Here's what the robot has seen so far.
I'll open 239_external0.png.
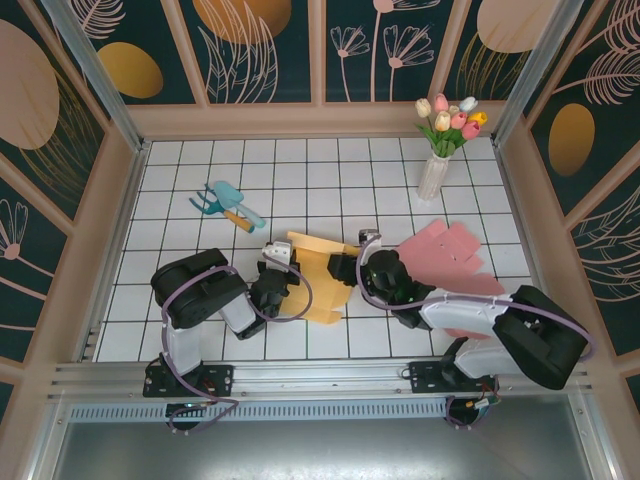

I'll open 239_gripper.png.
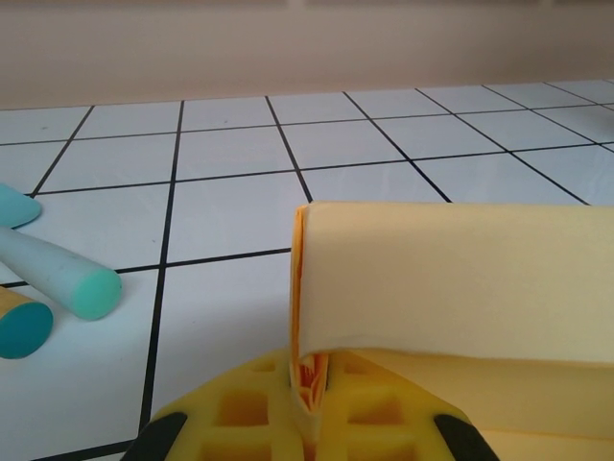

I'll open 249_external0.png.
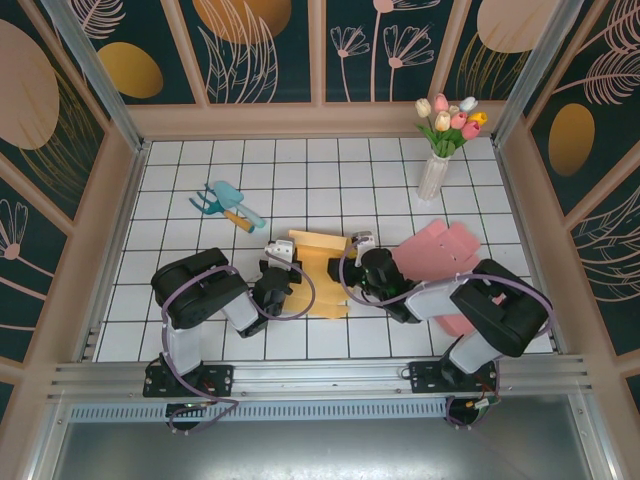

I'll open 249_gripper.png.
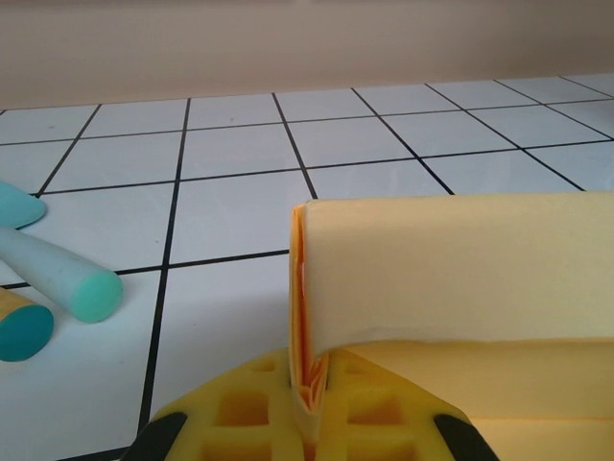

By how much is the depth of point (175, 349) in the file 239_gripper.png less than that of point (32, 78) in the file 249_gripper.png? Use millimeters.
262mm
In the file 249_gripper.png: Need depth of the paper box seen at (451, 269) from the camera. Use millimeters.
approx. 63mm
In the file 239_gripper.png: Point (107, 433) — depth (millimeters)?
approx. 142mm
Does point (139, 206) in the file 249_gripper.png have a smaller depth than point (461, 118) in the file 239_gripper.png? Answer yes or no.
yes
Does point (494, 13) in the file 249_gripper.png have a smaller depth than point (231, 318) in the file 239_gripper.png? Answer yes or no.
no
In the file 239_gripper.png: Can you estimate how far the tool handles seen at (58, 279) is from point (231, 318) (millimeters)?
approx. 82mm
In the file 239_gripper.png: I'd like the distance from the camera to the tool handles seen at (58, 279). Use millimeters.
approx. 173mm
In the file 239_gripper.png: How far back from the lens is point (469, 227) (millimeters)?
approx. 72mm
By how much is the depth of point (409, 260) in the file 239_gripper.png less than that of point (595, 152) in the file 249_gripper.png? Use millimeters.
266mm
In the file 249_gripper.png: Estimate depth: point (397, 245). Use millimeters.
approx. 69mm
